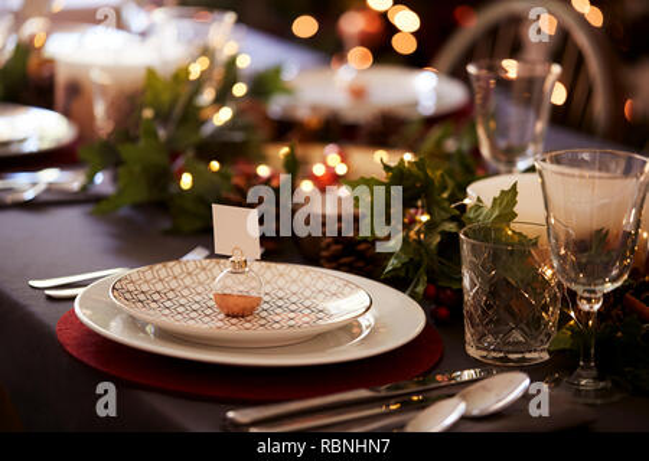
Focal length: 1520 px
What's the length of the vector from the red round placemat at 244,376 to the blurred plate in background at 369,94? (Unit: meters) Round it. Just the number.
1.24
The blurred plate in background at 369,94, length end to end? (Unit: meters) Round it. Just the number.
0.29
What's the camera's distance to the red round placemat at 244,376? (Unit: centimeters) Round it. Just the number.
110
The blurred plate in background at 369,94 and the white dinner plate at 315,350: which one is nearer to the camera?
white dinner plate
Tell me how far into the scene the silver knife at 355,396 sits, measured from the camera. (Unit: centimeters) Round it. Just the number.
105
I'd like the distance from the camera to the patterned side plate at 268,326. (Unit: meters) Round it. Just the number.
1.15
